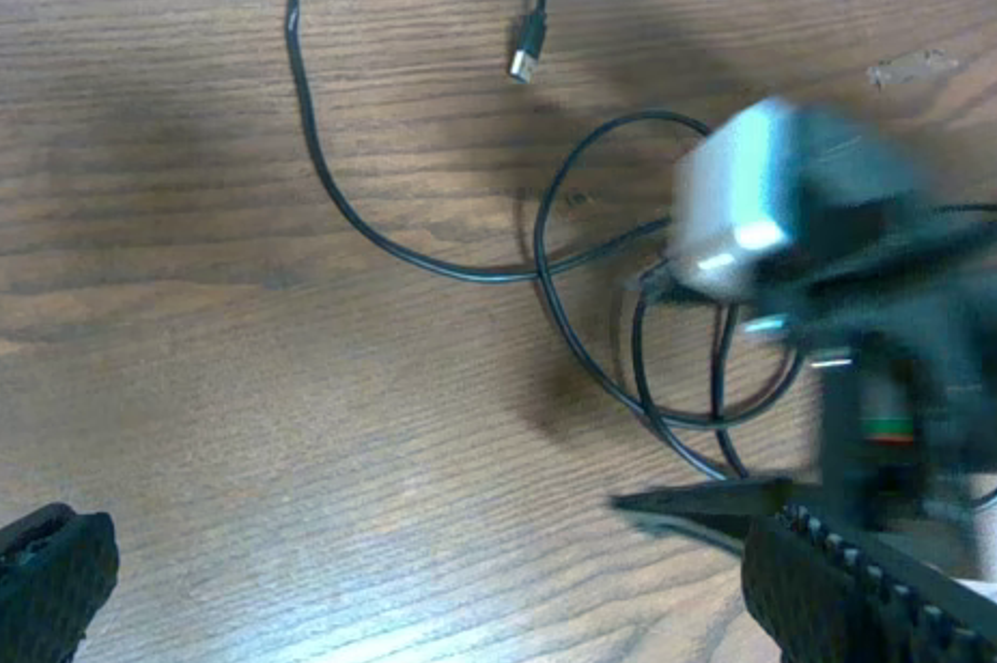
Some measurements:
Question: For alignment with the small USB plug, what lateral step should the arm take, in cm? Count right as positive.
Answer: +4.9

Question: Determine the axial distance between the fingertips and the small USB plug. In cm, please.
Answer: 30.6

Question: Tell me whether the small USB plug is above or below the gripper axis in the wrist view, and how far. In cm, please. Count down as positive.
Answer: -4.0

